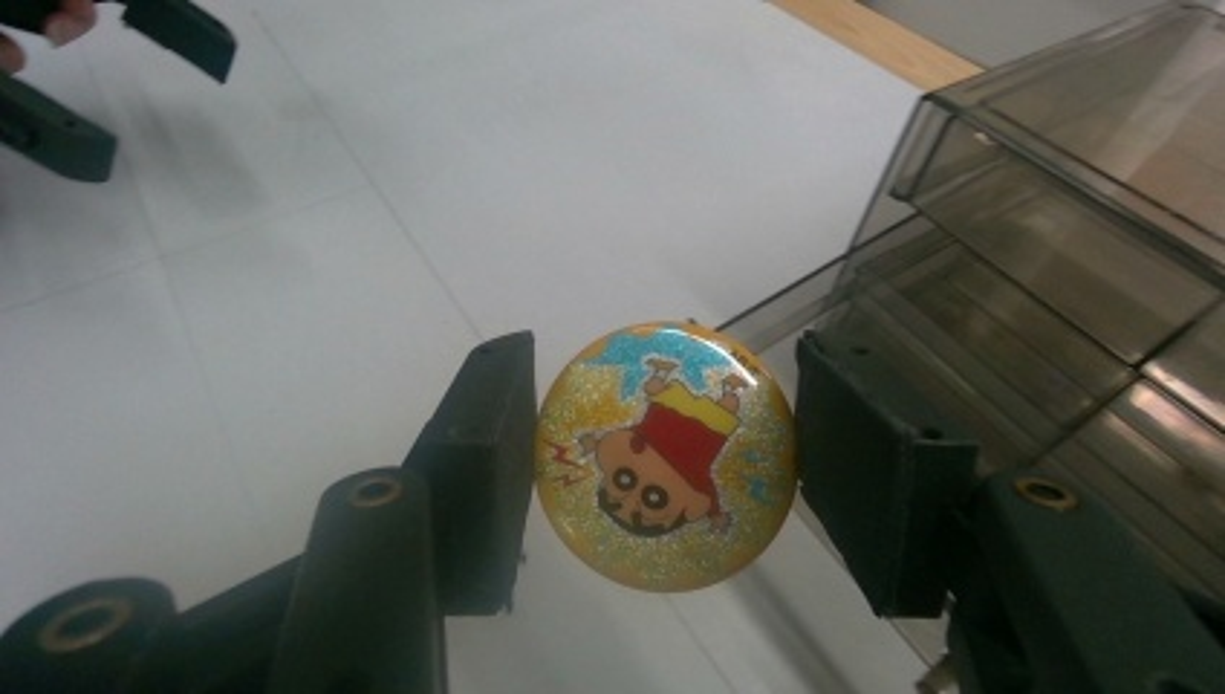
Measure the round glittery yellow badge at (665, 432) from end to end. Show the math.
True size ≈ 3.6 cm
Edges: (665, 325), (665, 591)
Size in pixels = 591 - 325 = 266 px
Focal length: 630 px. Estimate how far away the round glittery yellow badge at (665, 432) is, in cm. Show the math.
Distance from the camera = focal length × true size / size in pixels = 630 × 3.6 / 266 = 8.5 cm
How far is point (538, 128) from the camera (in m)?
0.33
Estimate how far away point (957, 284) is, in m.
0.18
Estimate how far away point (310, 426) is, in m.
0.21
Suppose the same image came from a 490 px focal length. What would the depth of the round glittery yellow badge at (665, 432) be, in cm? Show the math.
Distance from the camera = focal length × true size / size in pixels = 490 × 3.6 / 266 = 6.6 cm
